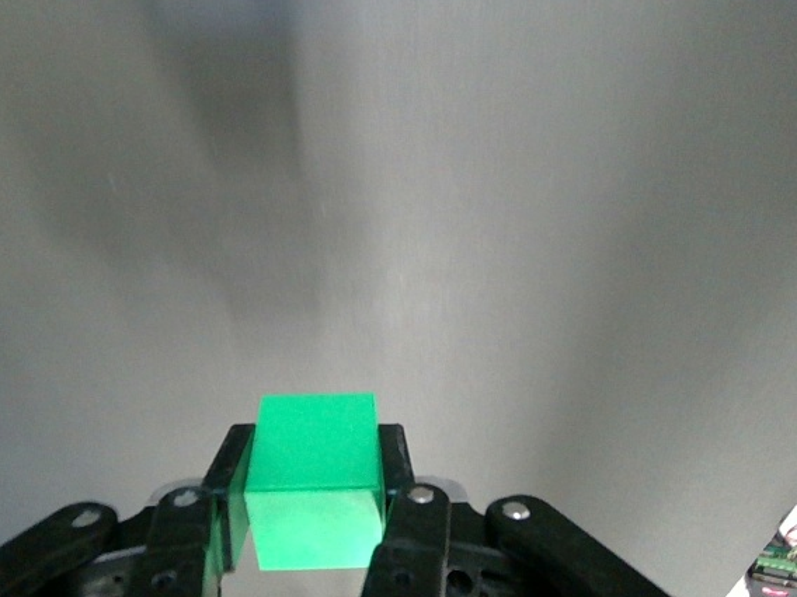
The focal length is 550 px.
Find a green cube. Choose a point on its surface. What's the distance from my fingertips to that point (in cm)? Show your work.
Where the fingertips would meet: at (318, 479), depth ≈ 16.4 cm
Green cube: at (315, 470), depth ≈ 13.5 cm
Ahead = object depth − fingertip depth = 13.5 − 16.4 = -2.9 cm
Right of the fingertips ≈ 0.1 cm
Down from the fingertips ≈ -1.3 cm
Distance = √(ahead² + right² + down²) = √((-2.9)² + 0.1² + (-1.3)²) = 3.2 cm
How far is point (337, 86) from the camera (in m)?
0.21
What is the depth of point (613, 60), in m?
0.21
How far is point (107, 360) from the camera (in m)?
0.28
